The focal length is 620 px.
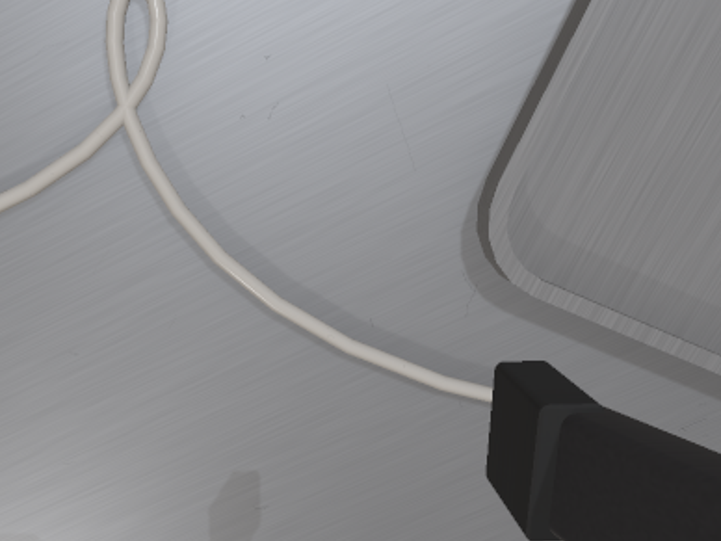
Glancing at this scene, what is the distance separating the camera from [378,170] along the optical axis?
23.2 centimetres

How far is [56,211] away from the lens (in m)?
0.216

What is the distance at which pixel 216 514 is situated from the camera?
0.254 metres

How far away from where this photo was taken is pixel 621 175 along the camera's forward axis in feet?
0.804

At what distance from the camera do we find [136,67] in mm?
210

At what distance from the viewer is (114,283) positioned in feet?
0.738

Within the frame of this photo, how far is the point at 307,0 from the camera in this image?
21.5 cm

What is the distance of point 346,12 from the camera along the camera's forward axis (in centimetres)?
21.8

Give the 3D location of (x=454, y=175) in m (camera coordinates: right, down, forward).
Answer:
(0.033, -0.034, 0.238)

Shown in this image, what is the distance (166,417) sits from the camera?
241mm
